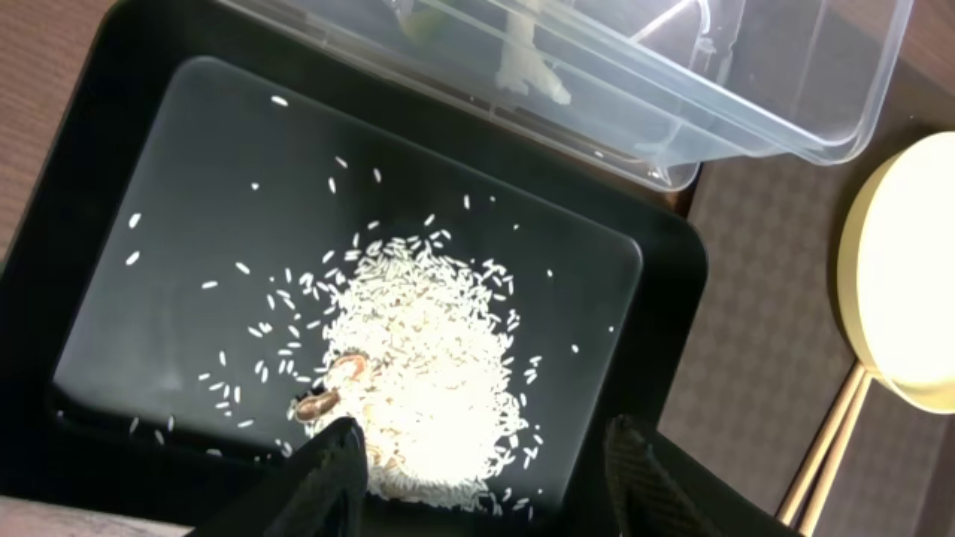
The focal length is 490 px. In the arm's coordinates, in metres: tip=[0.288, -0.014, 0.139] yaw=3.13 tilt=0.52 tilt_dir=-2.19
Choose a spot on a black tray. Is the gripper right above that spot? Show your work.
Black tray: at (75, 463)
Where the gripper would land: (386, 329)
Error right in the picture ≈ -0.120 m
Error up in the picture ≈ -0.046 m
Picture right, in the arm's axes = (cos(yaw), sin(yaw)) = (cos(3.13), sin(3.13)) = (-1.000, 0.012)
Picture up, in the arm's axes = (-sin(yaw), cos(yaw)) = (-0.012, -1.000)
Move = error right · picture right + error up · picture up = -0.120 · (-1.000, 0.012) + (-0.046) · (-0.012, -1.000) = (0.121, 0.045) m
Goal = tip + move = (0.288, -0.014) + (0.121, 0.045) = (0.409, 0.031) m
Length of the move = √(0.121² + 0.045²) = 0.129 m
Lined up (within 0.02 m)? 0.129 ≥ 0.02, so no
